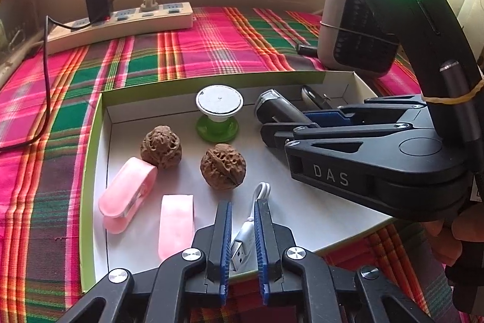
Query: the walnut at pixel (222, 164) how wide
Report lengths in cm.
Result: 2.7 centimetres
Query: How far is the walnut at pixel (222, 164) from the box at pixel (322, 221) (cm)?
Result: 7.7 centimetres
